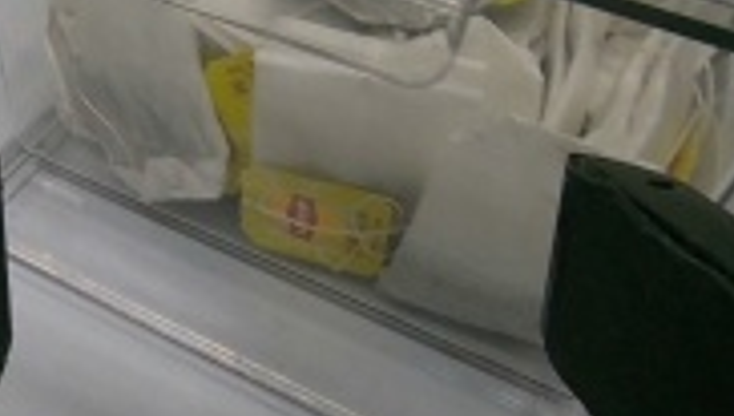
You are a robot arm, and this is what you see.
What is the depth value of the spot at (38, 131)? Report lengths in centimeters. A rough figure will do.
21 centimeters, roughly.
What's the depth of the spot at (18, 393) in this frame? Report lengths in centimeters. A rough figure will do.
17 centimeters, roughly.
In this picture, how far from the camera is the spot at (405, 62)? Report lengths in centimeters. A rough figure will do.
Depth: 15 centimeters.
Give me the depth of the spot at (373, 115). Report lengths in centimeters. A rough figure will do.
I'd estimate 16 centimeters.
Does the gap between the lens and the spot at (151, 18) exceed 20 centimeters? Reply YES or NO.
NO
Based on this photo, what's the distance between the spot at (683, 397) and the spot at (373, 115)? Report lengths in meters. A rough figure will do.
Just about 0.09 meters.
